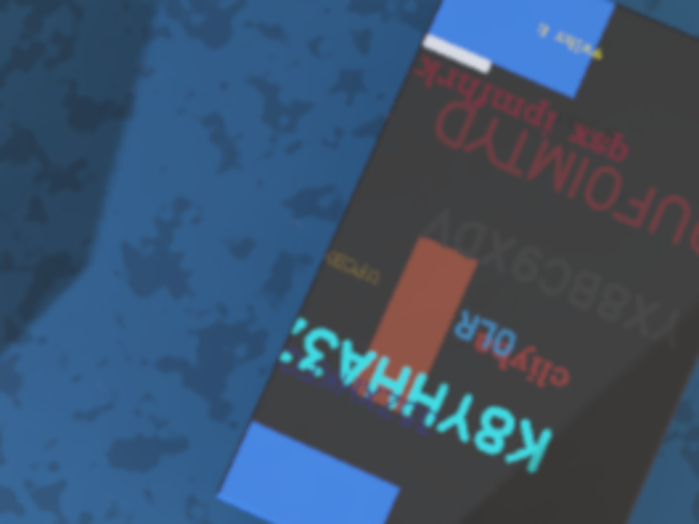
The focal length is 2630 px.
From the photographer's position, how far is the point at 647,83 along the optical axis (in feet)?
1.857

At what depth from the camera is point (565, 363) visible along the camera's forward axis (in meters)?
0.560

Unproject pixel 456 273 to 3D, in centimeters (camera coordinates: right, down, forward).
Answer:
(2.3, 0.3, 56.3)

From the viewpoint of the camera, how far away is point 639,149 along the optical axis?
22.23 inches

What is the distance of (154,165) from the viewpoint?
635mm

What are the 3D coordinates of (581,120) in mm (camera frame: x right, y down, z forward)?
(50, -30, 566)

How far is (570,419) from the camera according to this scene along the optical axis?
0.558 m

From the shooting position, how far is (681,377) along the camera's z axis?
55.9 cm

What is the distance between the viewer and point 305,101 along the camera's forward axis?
63.5 cm

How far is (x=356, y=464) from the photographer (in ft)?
1.832
